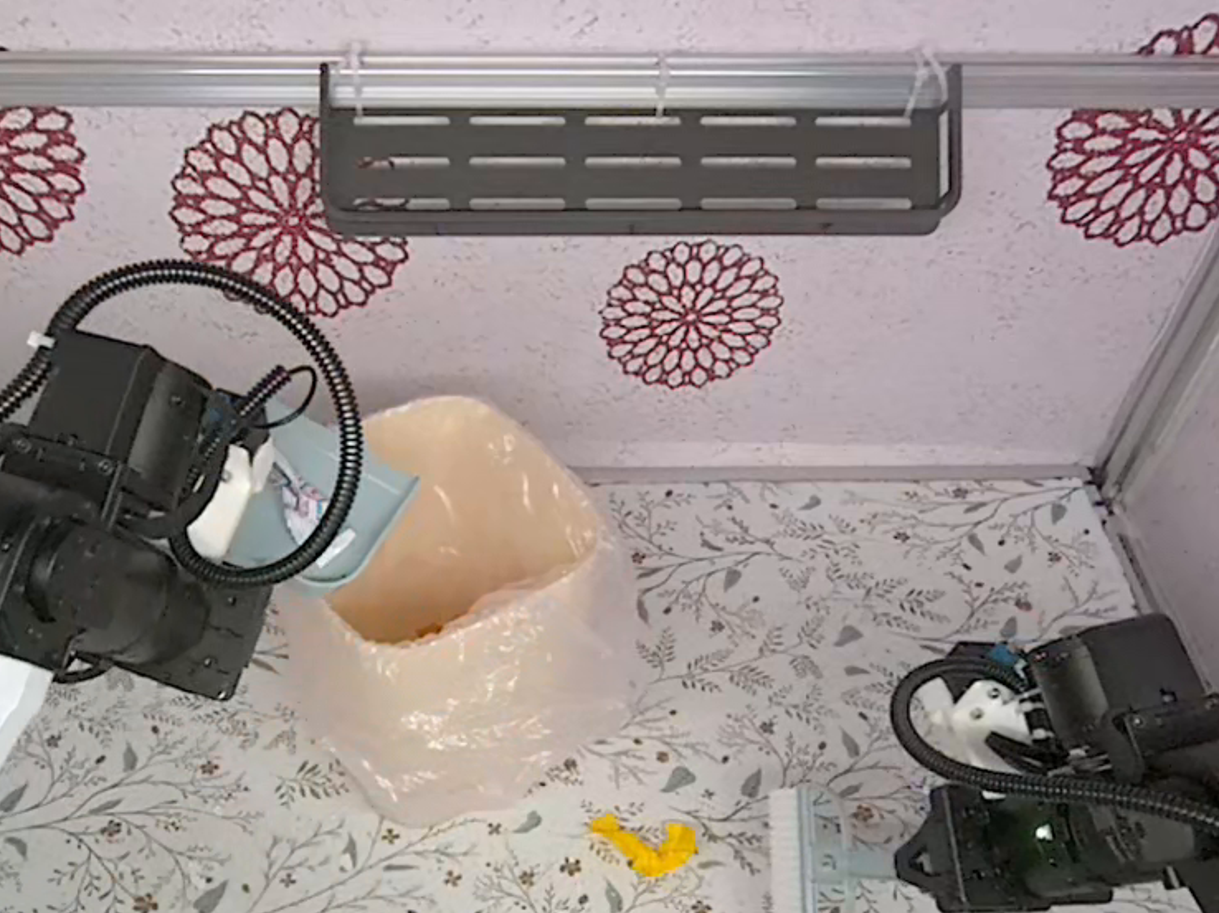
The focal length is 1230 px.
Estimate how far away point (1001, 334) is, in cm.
116.6
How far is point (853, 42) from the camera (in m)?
0.94
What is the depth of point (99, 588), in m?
0.47
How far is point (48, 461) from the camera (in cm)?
48.8
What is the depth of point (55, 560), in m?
0.43
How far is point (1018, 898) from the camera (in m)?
0.65
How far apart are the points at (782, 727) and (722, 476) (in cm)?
30.5
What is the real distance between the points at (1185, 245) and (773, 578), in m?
0.46
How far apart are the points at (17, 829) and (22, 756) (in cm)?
6.9
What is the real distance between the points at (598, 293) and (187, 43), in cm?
40.8
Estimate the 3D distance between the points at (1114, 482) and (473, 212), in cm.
75.5
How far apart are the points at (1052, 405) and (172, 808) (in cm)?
92.9
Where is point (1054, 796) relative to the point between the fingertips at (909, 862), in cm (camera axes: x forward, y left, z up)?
-13.1, -2.8, 6.2
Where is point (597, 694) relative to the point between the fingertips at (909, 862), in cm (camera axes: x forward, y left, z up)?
9.0, 18.1, 9.5
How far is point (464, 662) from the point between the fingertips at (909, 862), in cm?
29.8
